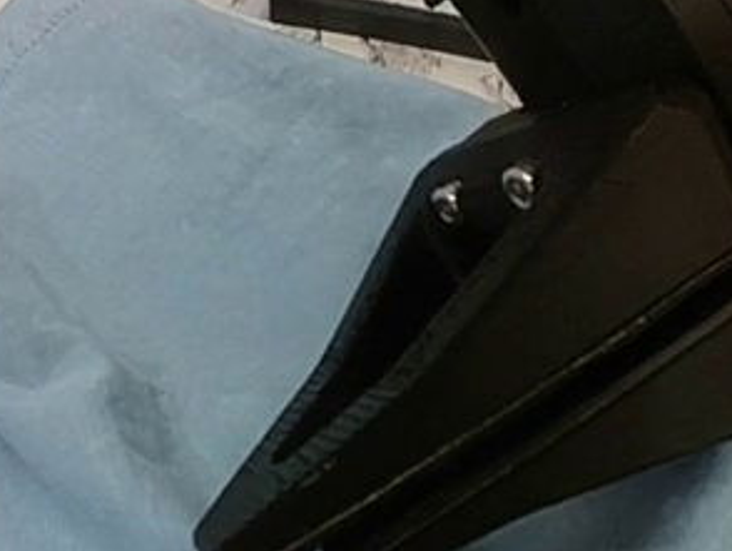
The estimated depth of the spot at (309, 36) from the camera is 24 centimetres.
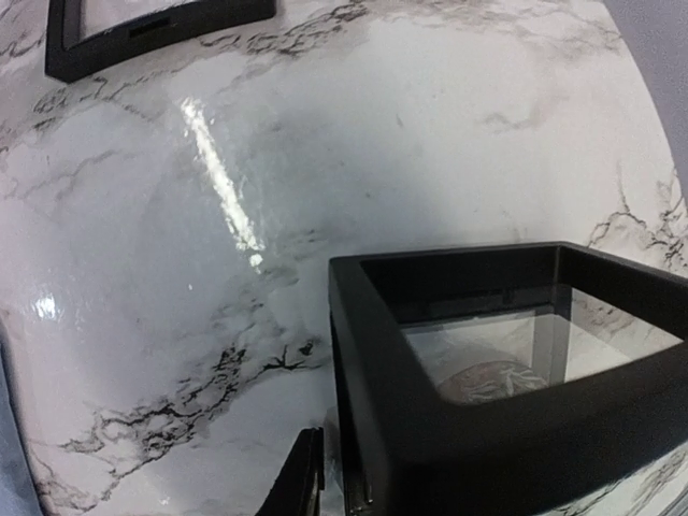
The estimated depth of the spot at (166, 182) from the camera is 9 centimetres.
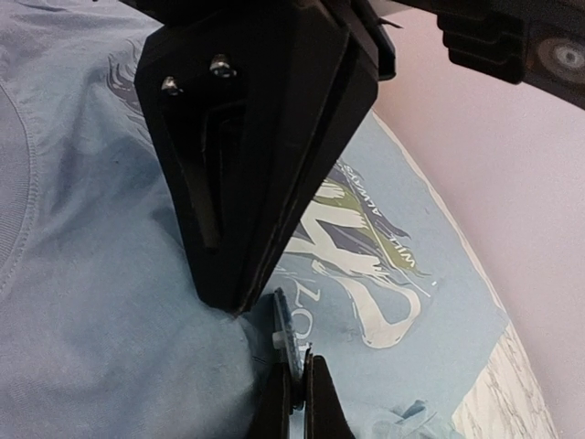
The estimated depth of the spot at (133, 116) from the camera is 17 centimetres.
